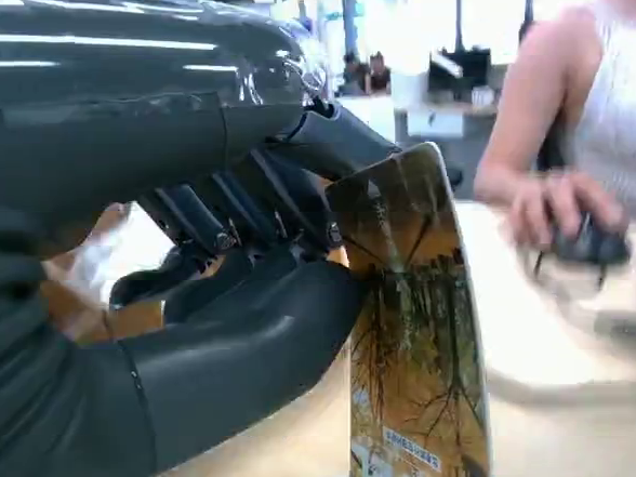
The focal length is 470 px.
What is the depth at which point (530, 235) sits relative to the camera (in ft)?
1.276

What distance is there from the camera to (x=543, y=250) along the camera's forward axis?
0.376 m

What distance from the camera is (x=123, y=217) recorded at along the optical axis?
25.8 cm

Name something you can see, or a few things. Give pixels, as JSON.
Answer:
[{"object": "card", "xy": [415, 343]}]

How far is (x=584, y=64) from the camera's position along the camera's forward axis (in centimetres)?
58.4

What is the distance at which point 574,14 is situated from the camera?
1.932 feet

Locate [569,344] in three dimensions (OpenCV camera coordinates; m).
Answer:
(0.148, 0.063, 0.257)

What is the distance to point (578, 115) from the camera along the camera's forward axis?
0.621 m

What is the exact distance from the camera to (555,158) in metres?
0.671

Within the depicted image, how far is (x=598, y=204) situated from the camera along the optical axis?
366mm

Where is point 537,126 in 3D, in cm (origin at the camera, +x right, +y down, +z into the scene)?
(30.7, -15.8, 62.3)
